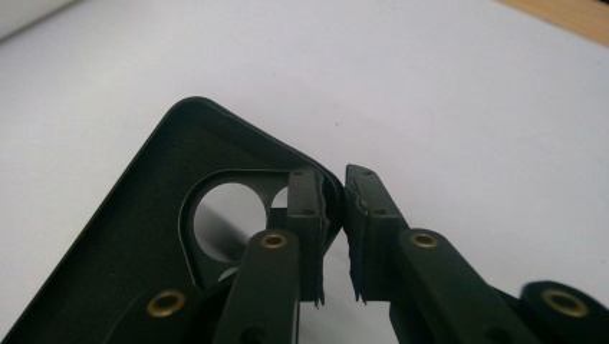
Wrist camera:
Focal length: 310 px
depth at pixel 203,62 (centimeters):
21.0
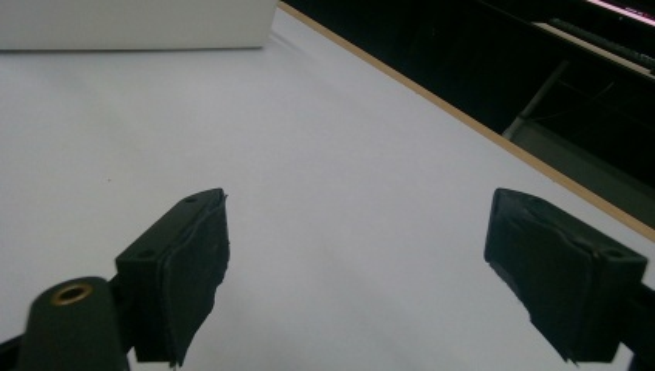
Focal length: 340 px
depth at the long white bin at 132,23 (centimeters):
28.8
